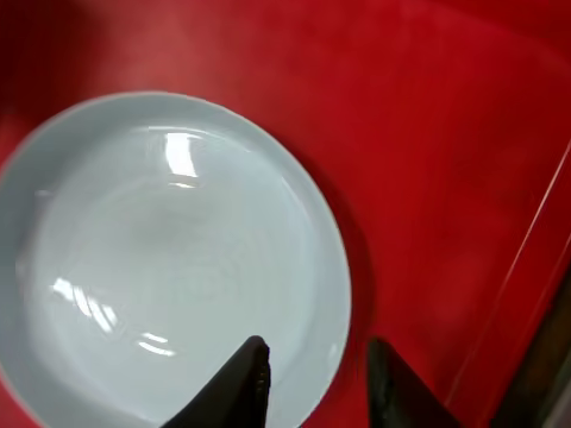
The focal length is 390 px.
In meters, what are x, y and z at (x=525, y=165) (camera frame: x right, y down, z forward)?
(0.112, -0.023, 0.171)

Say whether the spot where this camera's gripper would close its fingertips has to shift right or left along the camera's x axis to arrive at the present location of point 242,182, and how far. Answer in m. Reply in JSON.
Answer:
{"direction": "left", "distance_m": 0.028}

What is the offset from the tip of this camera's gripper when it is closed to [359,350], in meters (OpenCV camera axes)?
(0.030, 0.034, 0.097)

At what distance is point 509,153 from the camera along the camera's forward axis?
6.77 inches

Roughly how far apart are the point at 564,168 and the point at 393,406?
0.156 meters

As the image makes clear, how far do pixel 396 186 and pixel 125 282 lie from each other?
146 millimetres

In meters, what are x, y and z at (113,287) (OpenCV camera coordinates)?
(-0.089, 0.038, 0.208)

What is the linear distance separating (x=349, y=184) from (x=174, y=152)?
8.7 centimetres

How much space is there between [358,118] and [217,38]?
0.263ft

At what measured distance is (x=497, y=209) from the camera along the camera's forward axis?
0.175 m

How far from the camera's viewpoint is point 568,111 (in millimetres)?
166

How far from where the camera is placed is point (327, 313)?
18.7cm

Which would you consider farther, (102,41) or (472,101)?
(102,41)

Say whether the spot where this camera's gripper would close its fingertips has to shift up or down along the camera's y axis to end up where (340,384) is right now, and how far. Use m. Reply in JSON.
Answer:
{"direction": "down", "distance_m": 0.052}

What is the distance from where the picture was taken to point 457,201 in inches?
7.00

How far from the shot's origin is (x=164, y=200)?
198mm

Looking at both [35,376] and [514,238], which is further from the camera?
[35,376]

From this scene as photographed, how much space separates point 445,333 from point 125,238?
16.8cm

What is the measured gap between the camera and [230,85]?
193 mm

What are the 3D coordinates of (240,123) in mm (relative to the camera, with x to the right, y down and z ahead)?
(-20, -42, 181)

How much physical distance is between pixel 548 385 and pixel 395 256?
0.321ft

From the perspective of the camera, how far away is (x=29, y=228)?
20.8 cm

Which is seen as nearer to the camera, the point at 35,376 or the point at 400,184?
the point at 400,184

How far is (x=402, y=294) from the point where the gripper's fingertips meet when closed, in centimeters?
10.4

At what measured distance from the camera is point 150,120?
0.191 meters
